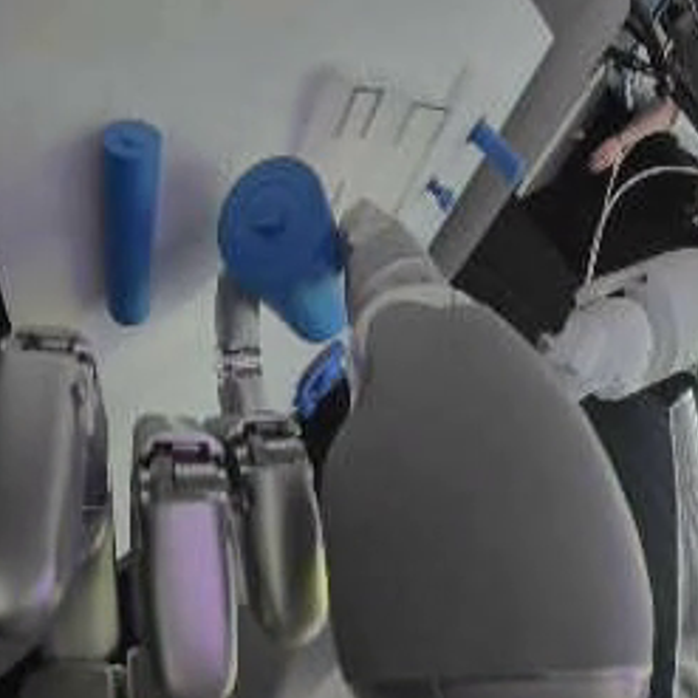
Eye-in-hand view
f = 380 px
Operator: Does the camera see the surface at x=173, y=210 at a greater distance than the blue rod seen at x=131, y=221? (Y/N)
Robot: Y
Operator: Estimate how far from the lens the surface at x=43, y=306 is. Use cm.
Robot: Its depth is about 8.7 cm.
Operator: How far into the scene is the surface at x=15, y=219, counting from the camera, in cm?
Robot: I'd say 6.7 cm.
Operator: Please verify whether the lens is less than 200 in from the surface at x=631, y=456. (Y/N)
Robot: Y
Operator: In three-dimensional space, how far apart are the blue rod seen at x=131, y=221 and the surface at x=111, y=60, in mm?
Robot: roughly 31 mm
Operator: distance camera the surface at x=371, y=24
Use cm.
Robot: Close to 12.0 cm.
